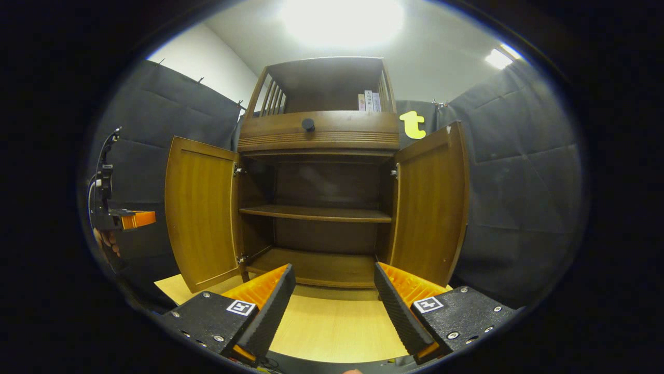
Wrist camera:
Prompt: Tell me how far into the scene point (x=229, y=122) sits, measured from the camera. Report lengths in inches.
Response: 43.9 inches

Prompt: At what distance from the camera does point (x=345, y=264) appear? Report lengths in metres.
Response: 0.683 metres

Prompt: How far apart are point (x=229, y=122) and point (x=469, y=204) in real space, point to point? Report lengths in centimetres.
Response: 184.3 centimetres

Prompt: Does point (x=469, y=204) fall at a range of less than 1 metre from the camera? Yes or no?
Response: Yes

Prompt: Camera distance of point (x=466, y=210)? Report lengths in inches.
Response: 7.3 inches

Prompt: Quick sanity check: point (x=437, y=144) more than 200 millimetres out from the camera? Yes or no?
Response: Yes

